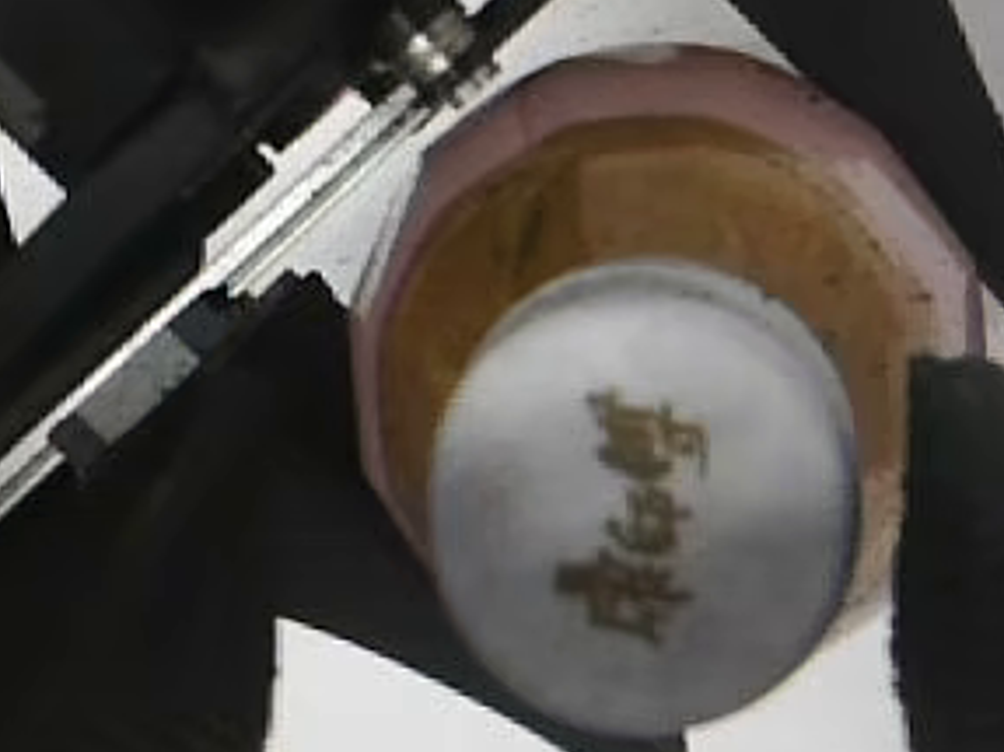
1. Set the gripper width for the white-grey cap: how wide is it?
I'd say 2.8 cm.
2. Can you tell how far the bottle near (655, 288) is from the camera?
The depth is 11.7 cm.
